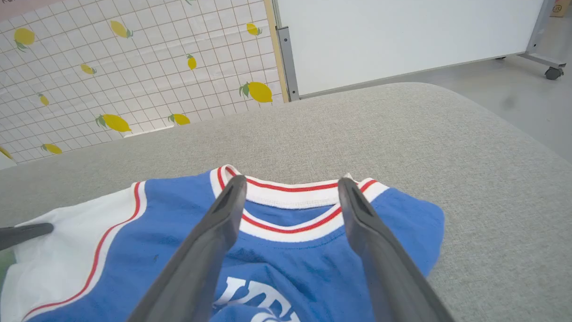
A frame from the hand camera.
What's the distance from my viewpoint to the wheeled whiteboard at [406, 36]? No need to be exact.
Roughly 99cm

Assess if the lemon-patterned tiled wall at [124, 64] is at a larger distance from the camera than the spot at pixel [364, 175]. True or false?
True

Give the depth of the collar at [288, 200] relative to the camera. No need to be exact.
Roughly 21cm

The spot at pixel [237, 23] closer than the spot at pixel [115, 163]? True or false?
False

